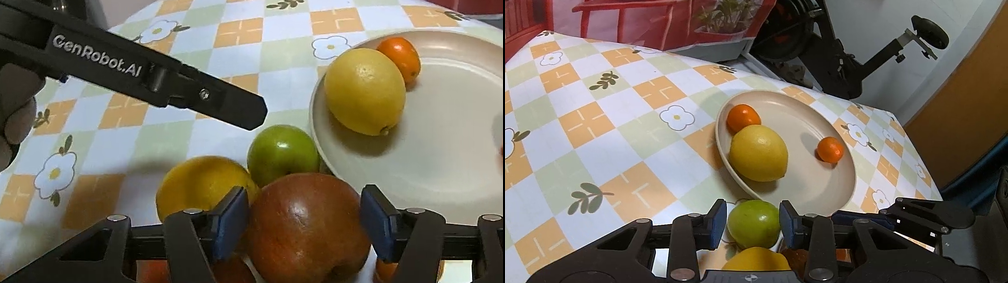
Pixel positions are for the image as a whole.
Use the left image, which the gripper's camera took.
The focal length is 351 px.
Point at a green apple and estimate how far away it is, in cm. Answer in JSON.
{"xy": [282, 153], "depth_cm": 20.2}
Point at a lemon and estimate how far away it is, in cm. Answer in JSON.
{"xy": [364, 90], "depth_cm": 22.1}
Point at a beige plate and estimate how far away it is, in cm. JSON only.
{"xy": [461, 153], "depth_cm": 22.8}
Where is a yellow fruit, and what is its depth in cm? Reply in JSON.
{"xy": [201, 186], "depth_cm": 17.8}
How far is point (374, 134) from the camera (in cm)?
23.3
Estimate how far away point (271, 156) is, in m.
0.202
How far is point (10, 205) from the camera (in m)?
0.242
